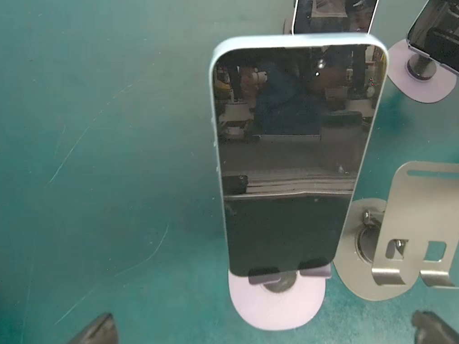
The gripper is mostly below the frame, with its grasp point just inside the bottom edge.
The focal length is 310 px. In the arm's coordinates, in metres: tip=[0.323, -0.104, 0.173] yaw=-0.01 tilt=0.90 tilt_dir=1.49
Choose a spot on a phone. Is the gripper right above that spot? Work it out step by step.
Phone: at (294, 157)
Spot straight below the gripper: (243, 317)
Error right in the image ≈ 0.017 m
Error up in the image ≈ 0.067 m
Image right, in the arm's axes = (cos(yaw), sin(yaw)) = (cos(-0.01), sin(-0.01)) = (1.000, -0.010)
Image up, in the arm's axes = (-sin(yaw), cos(yaw)) = (0.010, 1.000)
Move = error right × image right + error up × image up = 0.017 × (1.000, -0.010) + 0.067 × (0.010, 1.000) = (0.018, 0.067) m
Goal = tip + move = (0.323, -0.104) + (0.018, 0.067) = (0.341, -0.037) m
Length of the move = √(0.018² + 0.067²) = 0.069 m
Lined up (within 0.02 m)? 0.069 ≥ 0.02, so no
